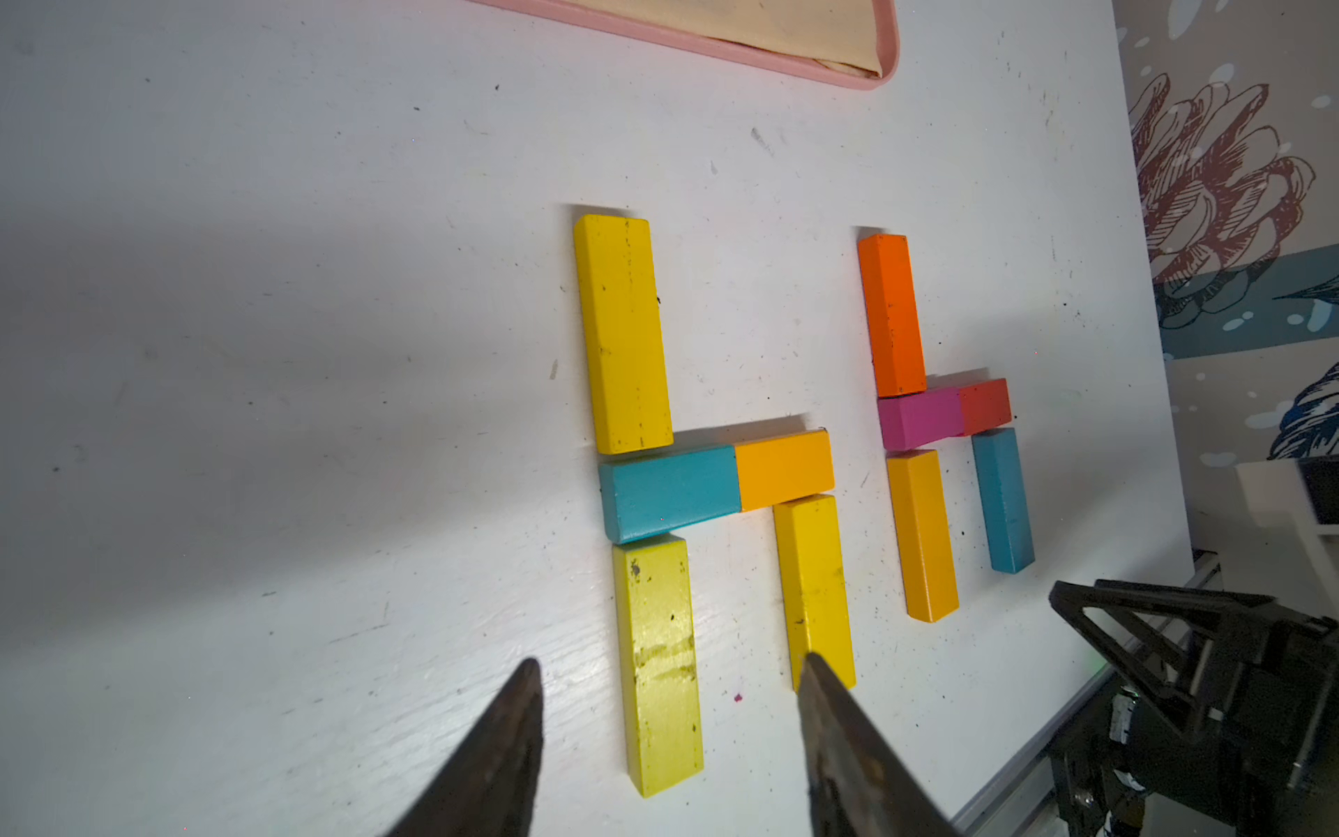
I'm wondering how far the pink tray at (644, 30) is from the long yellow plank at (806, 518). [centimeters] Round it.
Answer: 23
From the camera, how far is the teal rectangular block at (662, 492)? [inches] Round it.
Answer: 8
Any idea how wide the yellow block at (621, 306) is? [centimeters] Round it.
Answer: 3
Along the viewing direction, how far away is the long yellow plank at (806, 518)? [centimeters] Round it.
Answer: 23
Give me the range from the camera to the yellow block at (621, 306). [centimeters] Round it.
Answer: 19
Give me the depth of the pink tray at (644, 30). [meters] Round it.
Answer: 0.21
